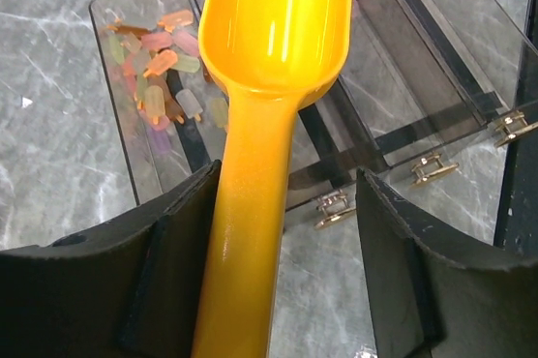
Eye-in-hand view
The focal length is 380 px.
Q: Distance from the jaw tips to the scoop at (283, 21) along the approach axis? Report lengths in inches. Number only.
A: 2.8
Q: If I wanted my jaws lined up with the scoop at (283, 21), how far would I slide sideways? Report lengths in inches. Number only. Positive means right.
A: -0.2
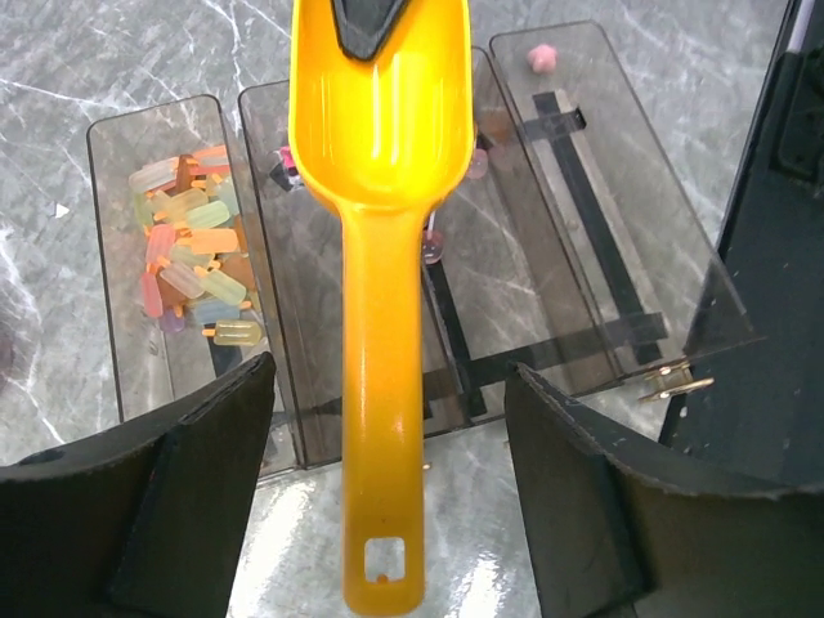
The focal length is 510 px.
Q: Distance from the jaw tips to the candies at (195, 251) along the approach axis? Report lengths in inches. Number only.
A: 5.8
Q: If I wanted my jaws lined up with the yellow scoop at (383, 232), how far would I slide sideways? Report lengths in inches. Number only. Count right as positive.
A: -0.1
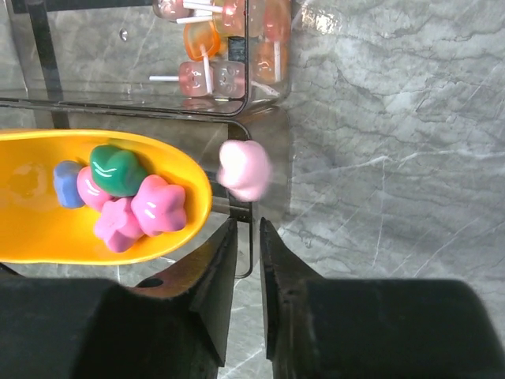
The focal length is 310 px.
Q: If I wanted my jaws lined up with the candies at (117, 170), how far would I slide sideways? Report lengths in inches. Number only. Use signs: + is right.
A: -1.9
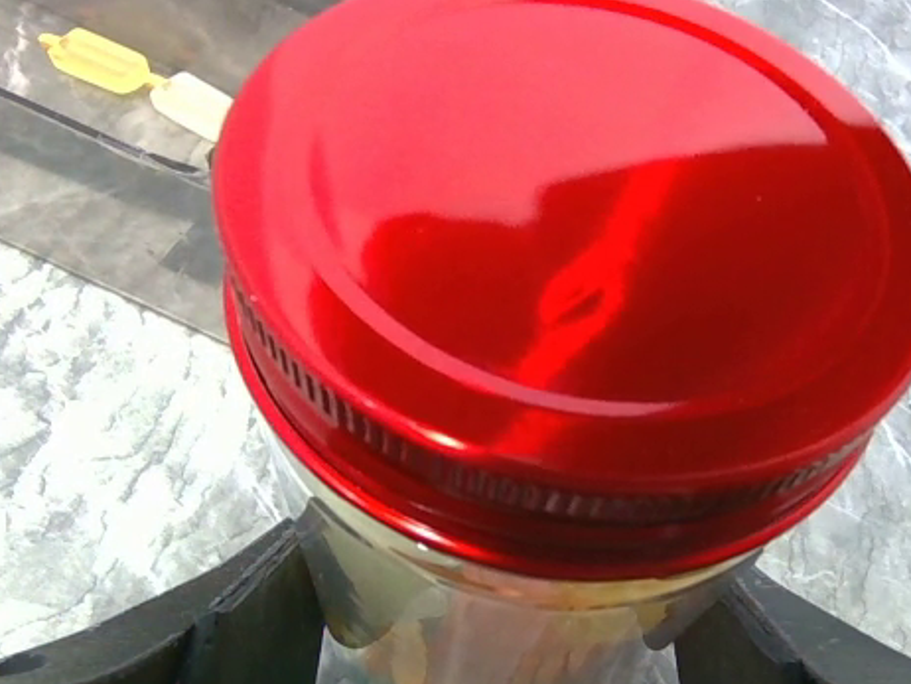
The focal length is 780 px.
Q: If I wanted my jaws lined up with the red lid at (582, 261), how far would I slide sideways? Report lengths in inches. Number only. Count right as positive.
A: 0.4
